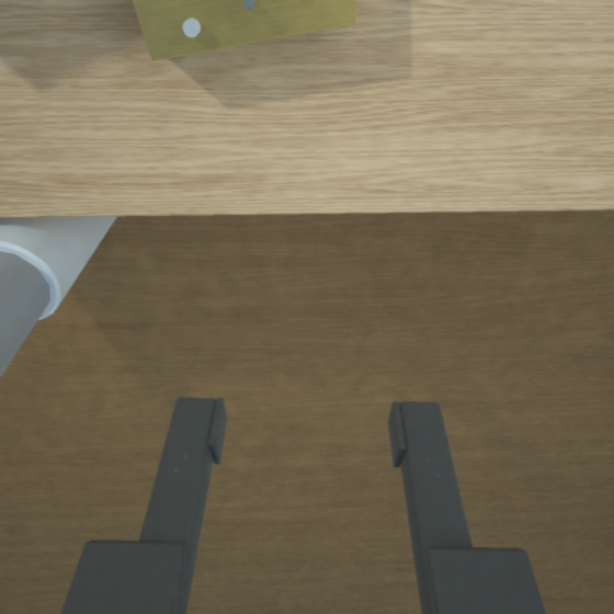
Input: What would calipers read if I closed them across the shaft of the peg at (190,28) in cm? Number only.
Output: 1.0
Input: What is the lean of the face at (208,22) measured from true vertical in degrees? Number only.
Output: 90
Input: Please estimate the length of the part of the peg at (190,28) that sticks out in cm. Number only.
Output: 0.9
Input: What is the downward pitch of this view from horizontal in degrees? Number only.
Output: 53
